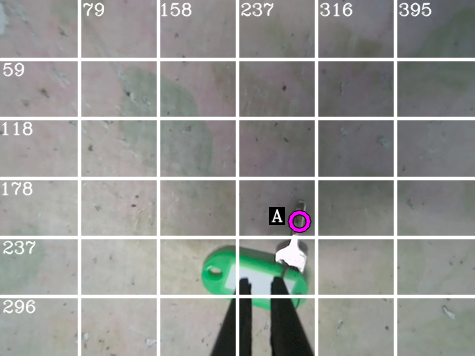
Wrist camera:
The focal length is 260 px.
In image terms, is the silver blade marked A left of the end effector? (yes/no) No.
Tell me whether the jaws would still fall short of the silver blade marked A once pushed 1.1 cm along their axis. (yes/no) Yes.
